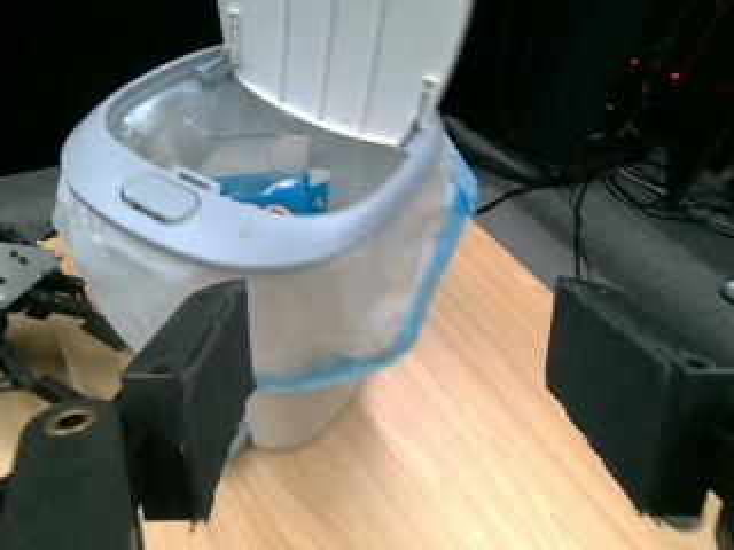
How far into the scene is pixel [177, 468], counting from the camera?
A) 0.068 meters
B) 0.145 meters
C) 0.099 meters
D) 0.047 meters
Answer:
A
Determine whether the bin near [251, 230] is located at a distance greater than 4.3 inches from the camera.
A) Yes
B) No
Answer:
A
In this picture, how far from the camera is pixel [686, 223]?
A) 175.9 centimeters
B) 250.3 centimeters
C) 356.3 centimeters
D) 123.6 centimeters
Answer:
A
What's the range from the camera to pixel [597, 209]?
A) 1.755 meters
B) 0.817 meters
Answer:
A
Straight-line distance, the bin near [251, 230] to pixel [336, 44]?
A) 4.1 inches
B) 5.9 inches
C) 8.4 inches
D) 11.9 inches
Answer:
B
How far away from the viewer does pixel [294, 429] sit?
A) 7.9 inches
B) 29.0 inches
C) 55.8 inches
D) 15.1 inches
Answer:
D
